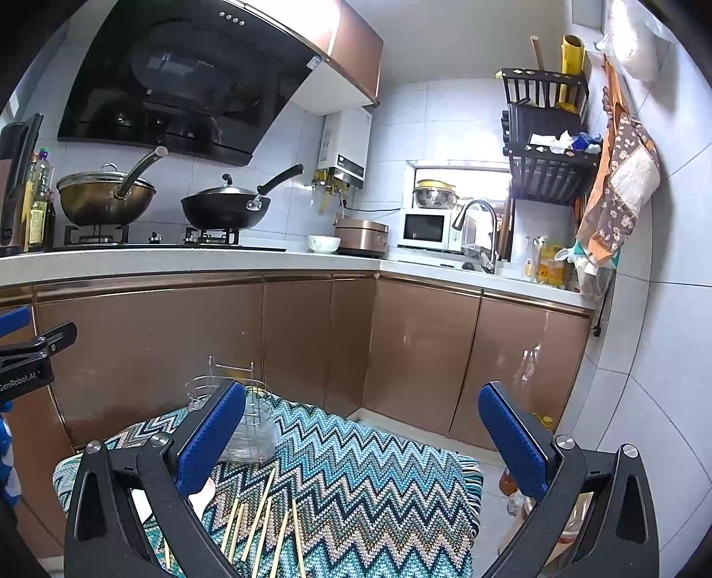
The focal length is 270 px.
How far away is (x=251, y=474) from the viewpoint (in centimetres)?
35.9

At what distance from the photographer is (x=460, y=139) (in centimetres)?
144.8

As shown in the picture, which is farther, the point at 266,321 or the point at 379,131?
the point at 379,131

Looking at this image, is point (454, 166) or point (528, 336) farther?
point (454, 166)

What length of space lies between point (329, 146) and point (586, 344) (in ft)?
5.338

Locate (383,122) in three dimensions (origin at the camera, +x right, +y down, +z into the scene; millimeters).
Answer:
(153, -1310, 1679)

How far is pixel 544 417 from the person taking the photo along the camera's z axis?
79.8cm

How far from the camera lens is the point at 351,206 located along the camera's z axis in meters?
1.837

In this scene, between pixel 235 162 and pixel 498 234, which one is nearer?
pixel 235 162

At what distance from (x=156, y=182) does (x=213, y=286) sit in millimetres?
674

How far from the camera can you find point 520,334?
893mm

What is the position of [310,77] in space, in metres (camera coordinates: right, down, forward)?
(-0.241, -1.046, 0.934)

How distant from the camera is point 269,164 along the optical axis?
1.222 m

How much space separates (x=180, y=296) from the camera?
47.7 centimetres

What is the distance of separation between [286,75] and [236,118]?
0.265 m

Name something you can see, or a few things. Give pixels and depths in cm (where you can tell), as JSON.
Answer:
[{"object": "zigzag-patterned cloth", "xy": [370, 480], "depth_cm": 39.0}, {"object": "wire utensil holder", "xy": [252, 427]}]

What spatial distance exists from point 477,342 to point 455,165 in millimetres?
1145

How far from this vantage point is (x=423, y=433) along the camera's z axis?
113.8 centimetres
